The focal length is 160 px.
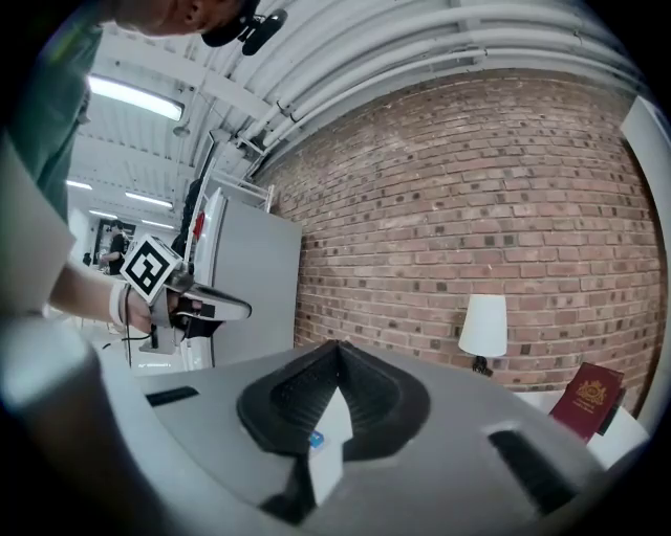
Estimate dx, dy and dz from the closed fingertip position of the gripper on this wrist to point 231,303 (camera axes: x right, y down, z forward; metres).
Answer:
(-0.145, 0.006, 0.090)

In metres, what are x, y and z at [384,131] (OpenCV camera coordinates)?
(0.296, -0.833, 0.814)

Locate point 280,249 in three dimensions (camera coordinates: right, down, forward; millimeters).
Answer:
(-334, -72, 887)

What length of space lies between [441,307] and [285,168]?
180.3 cm

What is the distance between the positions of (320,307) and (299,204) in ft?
2.69

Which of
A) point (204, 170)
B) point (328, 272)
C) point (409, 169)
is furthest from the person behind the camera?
point (204, 170)

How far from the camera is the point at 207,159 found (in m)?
1.56

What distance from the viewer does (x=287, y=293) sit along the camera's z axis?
923 millimetres

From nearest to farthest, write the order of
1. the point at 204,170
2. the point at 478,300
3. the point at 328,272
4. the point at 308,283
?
the point at 478,300 < the point at 328,272 < the point at 308,283 < the point at 204,170

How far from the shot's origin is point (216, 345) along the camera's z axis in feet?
1.86

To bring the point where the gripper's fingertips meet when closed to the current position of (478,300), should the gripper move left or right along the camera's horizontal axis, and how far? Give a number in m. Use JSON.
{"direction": "right", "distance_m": 0.431}

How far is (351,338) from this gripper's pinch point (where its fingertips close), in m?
0.76

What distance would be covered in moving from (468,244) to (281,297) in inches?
37.96

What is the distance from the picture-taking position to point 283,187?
1434 mm

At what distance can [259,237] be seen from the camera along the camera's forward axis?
0.78 meters

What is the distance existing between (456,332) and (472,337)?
165 mm

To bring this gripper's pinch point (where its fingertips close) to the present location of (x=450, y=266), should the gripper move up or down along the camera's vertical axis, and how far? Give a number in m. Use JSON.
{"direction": "up", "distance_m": 0.035}

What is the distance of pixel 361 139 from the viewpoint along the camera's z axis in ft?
3.01

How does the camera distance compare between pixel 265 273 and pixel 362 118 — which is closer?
pixel 265 273

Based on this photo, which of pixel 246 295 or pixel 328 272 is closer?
pixel 246 295

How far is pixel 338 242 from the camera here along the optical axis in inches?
36.21

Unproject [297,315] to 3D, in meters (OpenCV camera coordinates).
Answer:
(-0.284, 0.378, 1.056)

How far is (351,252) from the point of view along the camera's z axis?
85.3 centimetres

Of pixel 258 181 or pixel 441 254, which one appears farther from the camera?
pixel 258 181

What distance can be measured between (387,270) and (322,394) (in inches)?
26.79

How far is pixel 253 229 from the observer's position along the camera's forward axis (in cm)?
74.8

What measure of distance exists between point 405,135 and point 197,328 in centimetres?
116.1
